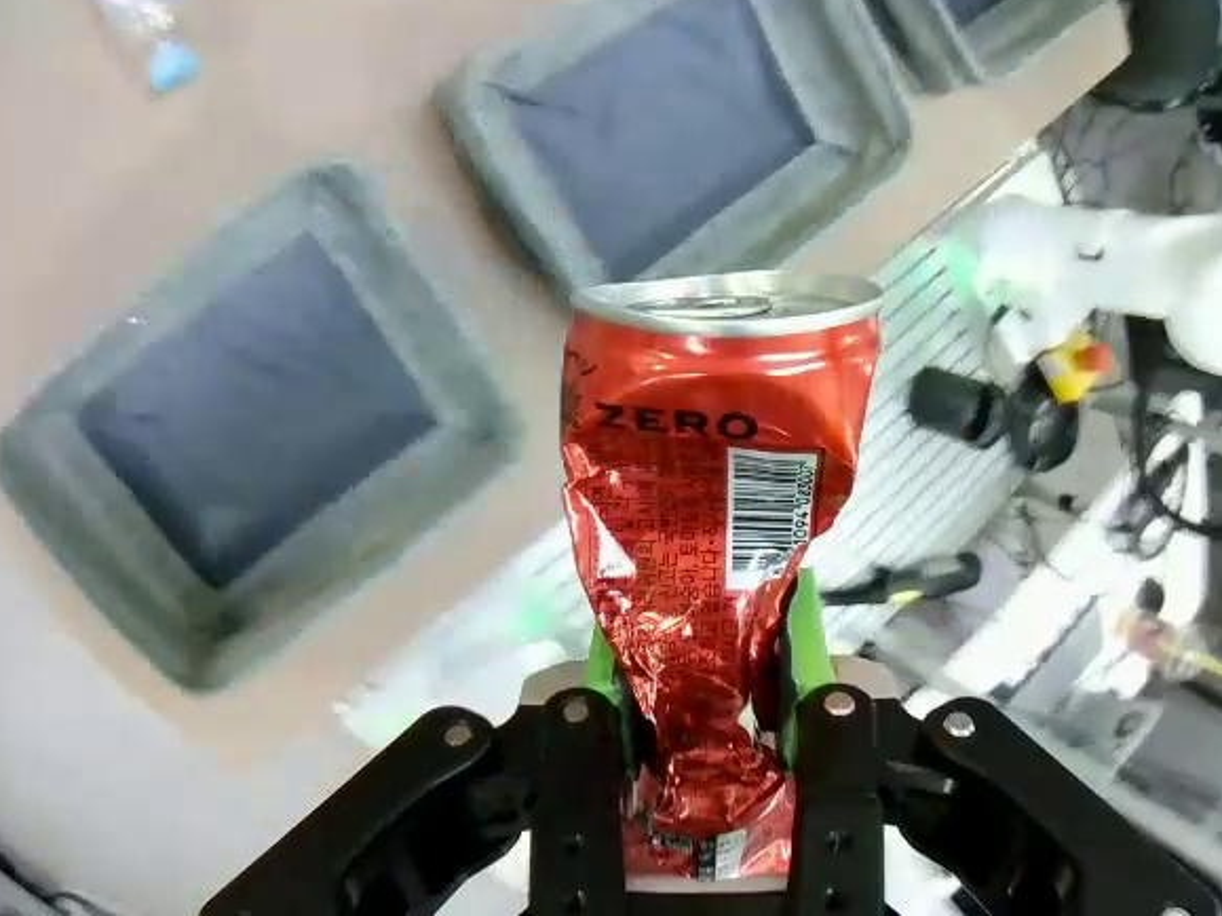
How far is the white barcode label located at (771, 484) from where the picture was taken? 0.112 m
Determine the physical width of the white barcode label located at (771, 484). 0.013 m
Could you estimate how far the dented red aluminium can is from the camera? 0.107 m
